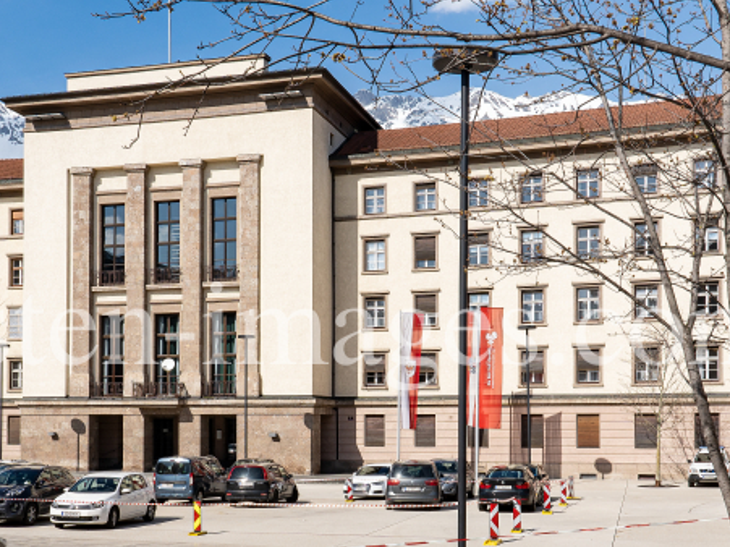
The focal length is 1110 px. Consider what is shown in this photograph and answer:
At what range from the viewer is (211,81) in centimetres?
510

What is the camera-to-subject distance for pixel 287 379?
5313cm

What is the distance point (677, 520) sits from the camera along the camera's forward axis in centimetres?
2965

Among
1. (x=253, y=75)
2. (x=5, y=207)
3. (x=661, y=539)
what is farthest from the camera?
(x=5, y=207)

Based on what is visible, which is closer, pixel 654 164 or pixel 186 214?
pixel 654 164

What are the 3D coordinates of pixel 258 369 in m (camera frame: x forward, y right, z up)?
(53.58, -5.20, -4.68)

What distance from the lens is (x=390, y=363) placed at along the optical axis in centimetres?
5570

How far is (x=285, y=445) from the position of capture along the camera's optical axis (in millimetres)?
52539

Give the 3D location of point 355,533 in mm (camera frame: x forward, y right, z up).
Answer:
(26238, -235, -6198)

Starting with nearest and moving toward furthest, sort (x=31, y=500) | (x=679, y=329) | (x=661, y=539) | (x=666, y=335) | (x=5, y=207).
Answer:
(x=679, y=329), (x=661, y=539), (x=31, y=500), (x=666, y=335), (x=5, y=207)

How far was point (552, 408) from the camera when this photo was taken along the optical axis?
5410 cm

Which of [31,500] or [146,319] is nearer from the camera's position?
[31,500]

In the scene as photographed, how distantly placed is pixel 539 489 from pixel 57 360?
29840 mm

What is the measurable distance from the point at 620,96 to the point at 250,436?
45.6m

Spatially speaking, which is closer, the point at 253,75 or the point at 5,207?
the point at 253,75

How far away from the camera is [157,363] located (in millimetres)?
55649

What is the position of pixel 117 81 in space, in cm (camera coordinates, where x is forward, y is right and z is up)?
(5772, -1287, 994)

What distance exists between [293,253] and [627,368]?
55.3 feet

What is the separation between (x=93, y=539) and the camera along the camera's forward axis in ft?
81.7

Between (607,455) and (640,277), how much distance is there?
8.67m

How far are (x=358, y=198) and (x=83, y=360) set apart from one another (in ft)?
53.3

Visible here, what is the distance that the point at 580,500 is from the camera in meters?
39.5

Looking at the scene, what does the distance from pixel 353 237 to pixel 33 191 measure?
1684cm
